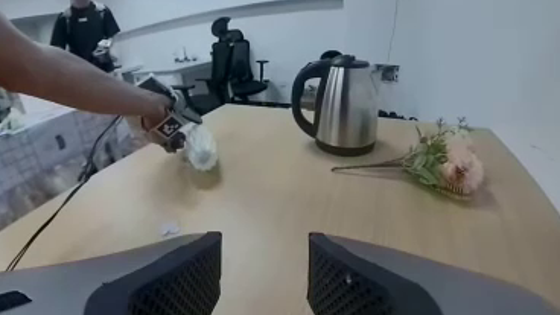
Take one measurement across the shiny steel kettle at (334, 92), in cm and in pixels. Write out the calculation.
Actual span ~ 21.9 cm
Endpoints: (334, 58), (334, 152)
Span in the image = 152 - 58 = 94 px
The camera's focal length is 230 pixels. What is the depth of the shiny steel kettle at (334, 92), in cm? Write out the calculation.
Distance from the camera = focal length * actual span / span in the image = 230 * 21.9 / 94 = 53.6 cm
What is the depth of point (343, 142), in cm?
51.2
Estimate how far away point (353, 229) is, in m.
0.321
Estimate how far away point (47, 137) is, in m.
1.045
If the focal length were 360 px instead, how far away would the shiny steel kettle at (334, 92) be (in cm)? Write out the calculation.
Distance from the camera = focal length * actual span / span in the image = 360 * 21.9 / 94 = 83.9 cm
